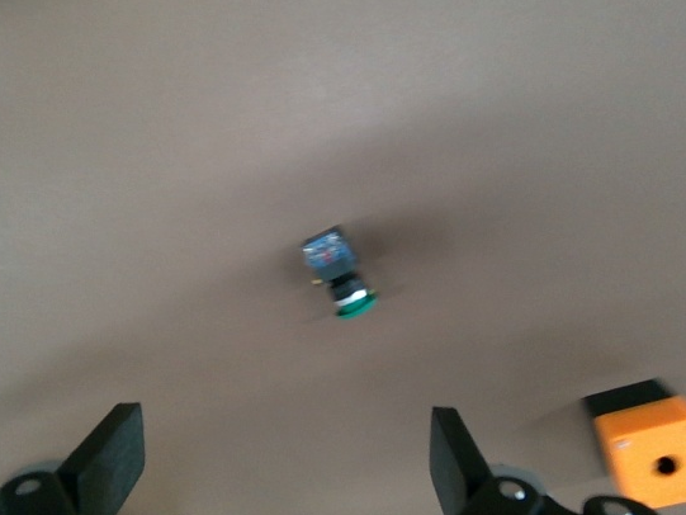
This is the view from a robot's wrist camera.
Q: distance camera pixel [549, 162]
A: ~42.4 cm.
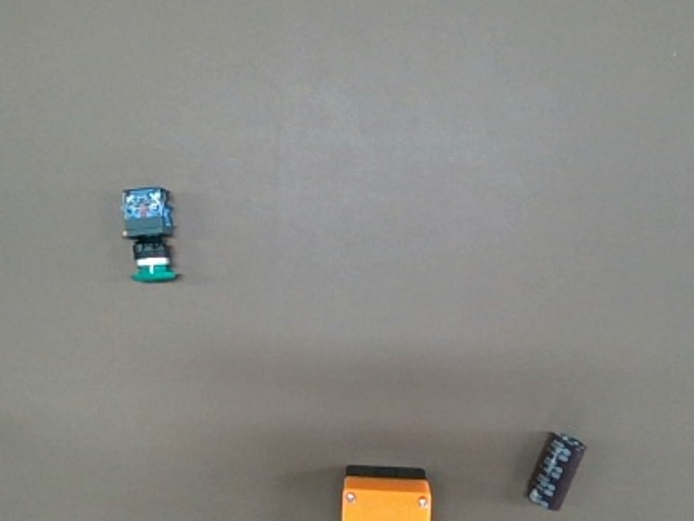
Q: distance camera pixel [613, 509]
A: ~61.5 cm.
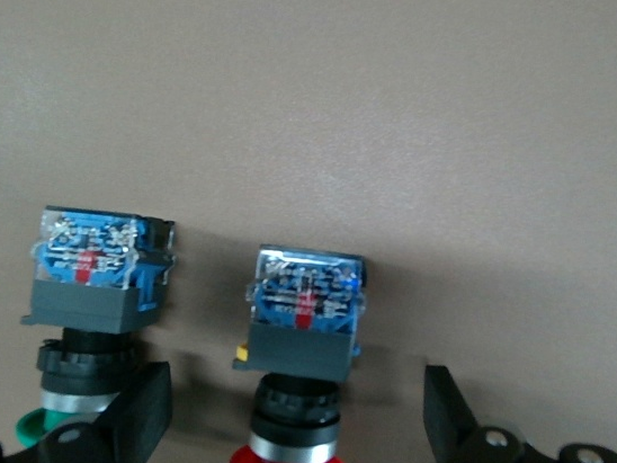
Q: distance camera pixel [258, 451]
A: ~14.1 cm.
